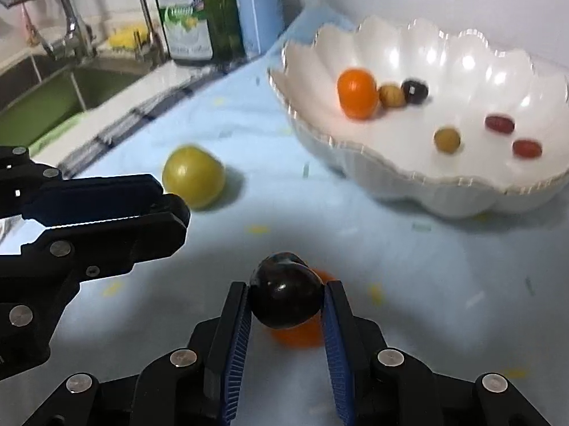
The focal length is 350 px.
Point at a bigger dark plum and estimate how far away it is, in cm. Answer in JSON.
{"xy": [285, 299], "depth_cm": 10.9}
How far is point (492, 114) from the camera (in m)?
0.292
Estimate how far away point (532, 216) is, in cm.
22.5
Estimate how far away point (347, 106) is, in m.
0.305
